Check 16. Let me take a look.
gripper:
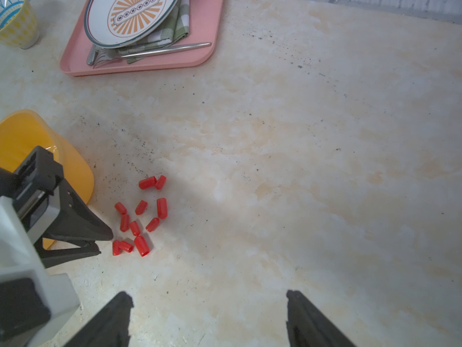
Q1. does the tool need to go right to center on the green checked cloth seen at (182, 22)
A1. No

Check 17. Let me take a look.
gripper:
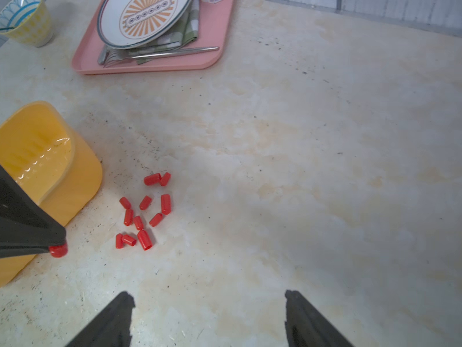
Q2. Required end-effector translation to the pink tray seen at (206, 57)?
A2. I'd say 0.9 centimetres to the left, 11.7 centimetres up and 30.5 centimetres forward.

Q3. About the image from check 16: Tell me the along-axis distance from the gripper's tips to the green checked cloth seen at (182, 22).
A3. Estimated 33.2 centimetres.

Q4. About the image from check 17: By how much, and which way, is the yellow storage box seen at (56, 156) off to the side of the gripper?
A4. Roughly 25.6 centimetres to the left.

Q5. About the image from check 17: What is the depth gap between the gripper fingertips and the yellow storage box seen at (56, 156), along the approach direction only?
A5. Approximately 23.9 centimetres.

